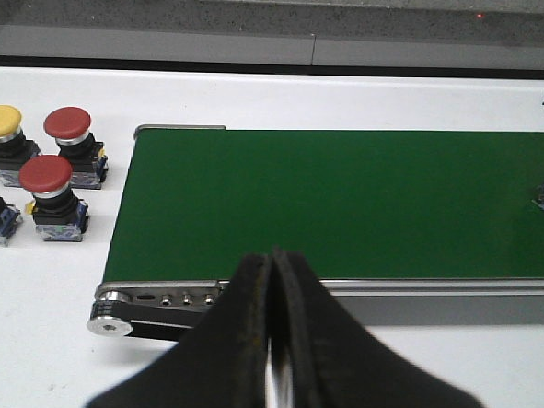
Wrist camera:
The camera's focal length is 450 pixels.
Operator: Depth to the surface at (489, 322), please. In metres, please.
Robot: 0.377 m.
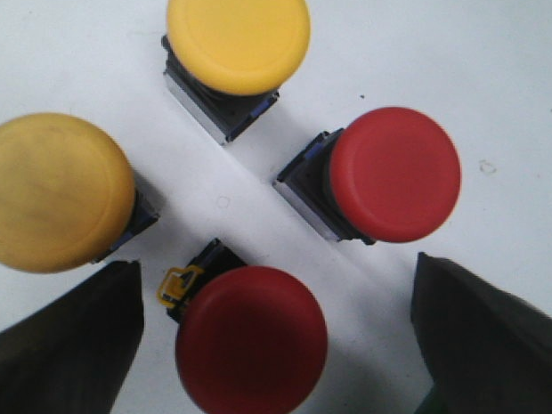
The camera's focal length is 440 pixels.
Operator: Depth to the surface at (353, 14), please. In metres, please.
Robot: 0.201 m.
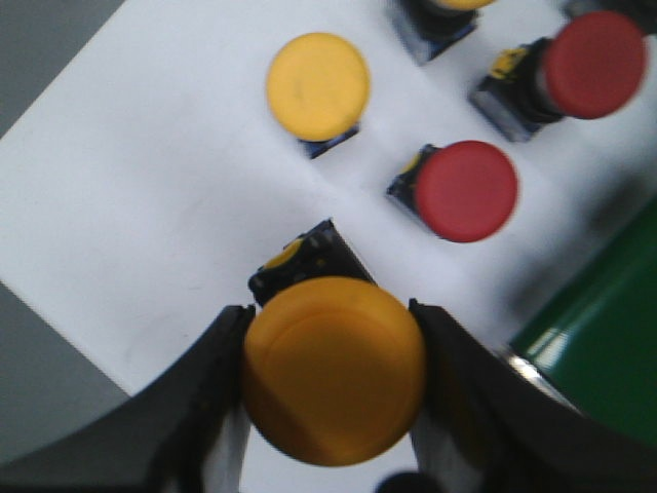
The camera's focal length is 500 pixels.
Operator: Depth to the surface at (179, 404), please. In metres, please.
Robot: 0.073 m.
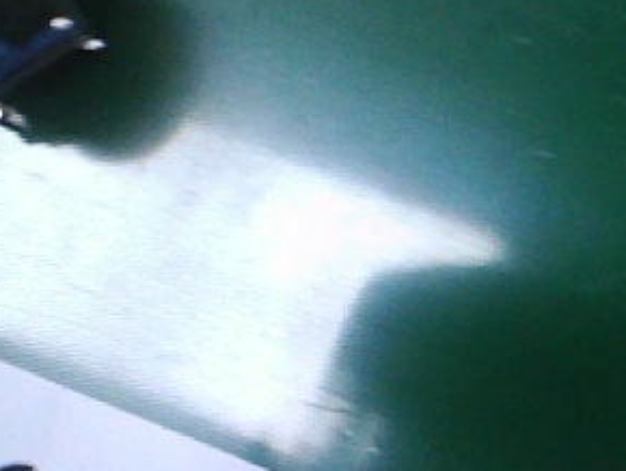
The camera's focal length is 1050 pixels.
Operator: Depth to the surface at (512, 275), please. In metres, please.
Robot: 0.205 m.
